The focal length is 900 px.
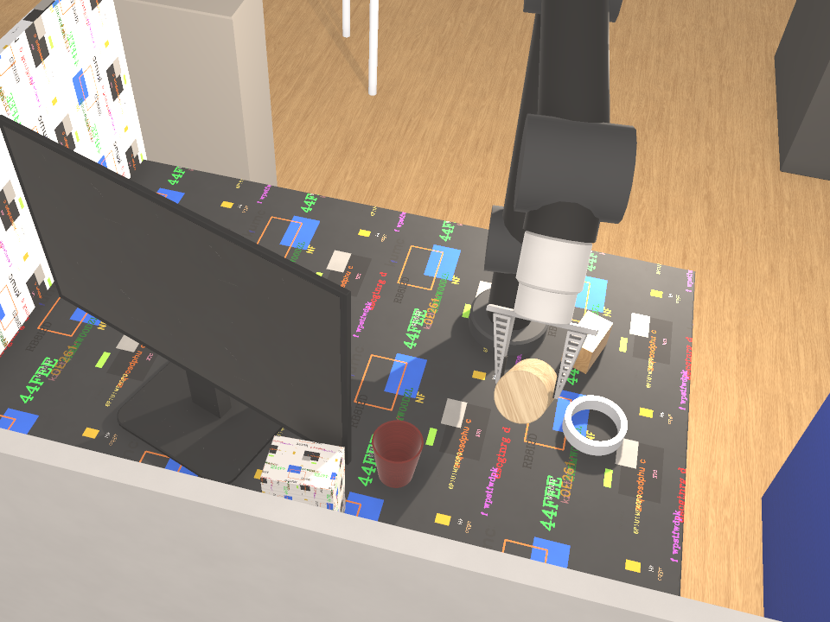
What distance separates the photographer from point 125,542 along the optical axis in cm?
74.9

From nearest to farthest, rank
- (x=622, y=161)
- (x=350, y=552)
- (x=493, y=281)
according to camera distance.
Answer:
(x=350, y=552)
(x=622, y=161)
(x=493, y=281)

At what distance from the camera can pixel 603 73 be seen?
0.951m

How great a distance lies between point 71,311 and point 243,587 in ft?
2.874

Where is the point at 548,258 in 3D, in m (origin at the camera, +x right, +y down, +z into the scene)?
(0.136, -0.053, 0.915)

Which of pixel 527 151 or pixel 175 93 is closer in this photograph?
pixel 527 151

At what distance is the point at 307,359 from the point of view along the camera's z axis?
107.7cm

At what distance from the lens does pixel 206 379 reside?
49.89 inches

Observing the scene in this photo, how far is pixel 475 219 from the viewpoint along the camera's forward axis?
2.681 metres

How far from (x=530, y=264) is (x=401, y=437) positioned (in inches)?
17.88

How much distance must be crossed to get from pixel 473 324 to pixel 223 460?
456 mm

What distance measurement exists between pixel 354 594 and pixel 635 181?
2.342m

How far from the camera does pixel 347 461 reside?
1.188m

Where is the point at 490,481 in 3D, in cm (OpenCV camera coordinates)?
(11.0, 24.9, 131.0)

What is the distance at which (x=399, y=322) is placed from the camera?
150.9cm

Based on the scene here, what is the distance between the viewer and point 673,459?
1.353 metres

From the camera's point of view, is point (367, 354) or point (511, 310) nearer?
point (511, 310)
